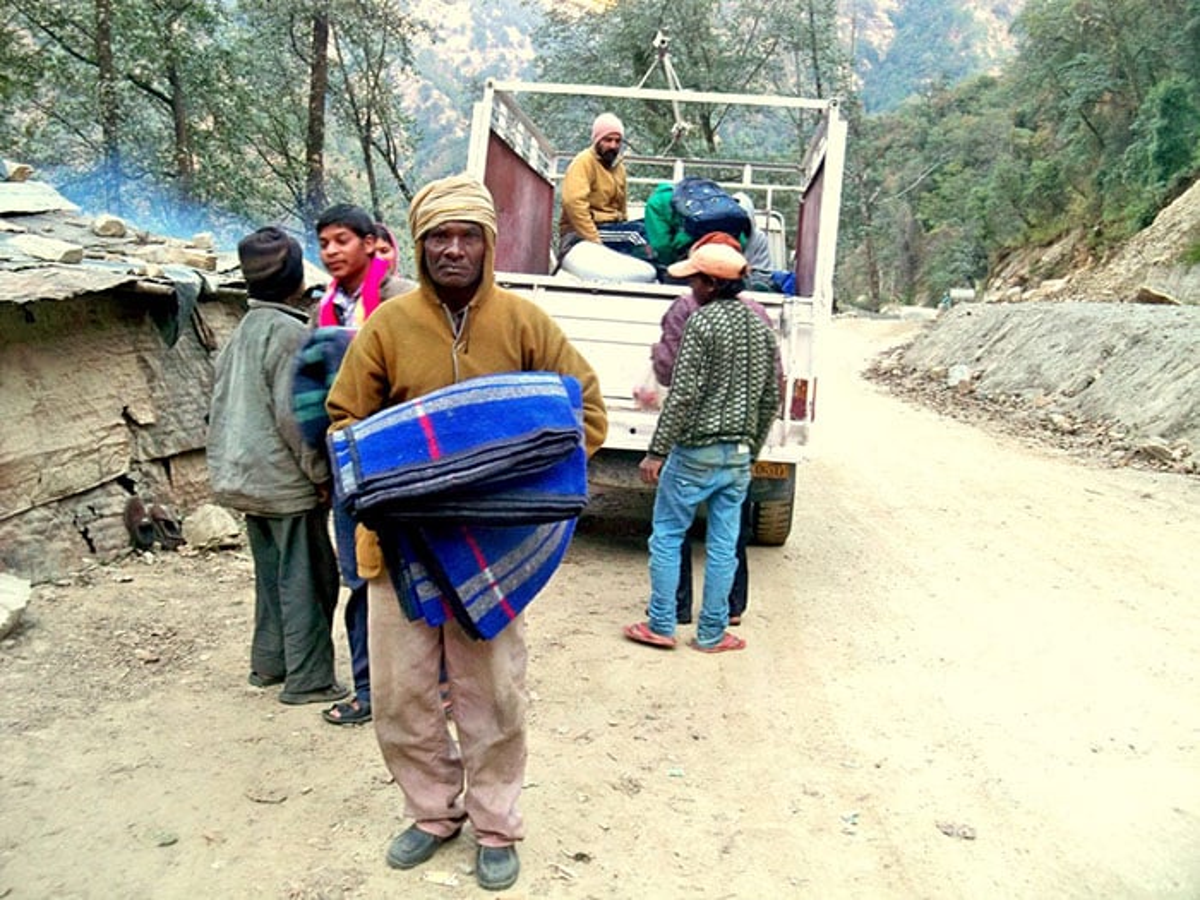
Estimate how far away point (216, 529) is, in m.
5.828
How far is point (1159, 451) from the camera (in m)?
9.133
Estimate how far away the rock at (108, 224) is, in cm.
681.4
